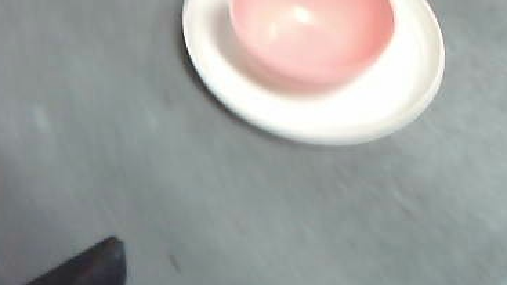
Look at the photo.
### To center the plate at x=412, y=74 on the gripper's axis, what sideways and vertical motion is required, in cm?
5.2 cm right and 8.6 cm down

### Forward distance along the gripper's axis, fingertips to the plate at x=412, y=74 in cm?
37.6 cm

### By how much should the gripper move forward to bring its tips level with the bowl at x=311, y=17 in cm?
39.4 cm

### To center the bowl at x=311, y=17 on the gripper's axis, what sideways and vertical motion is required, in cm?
2.9 cm left and 4.3 cm down

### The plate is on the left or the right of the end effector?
Right

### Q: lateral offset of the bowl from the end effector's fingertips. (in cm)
2.9 cm left

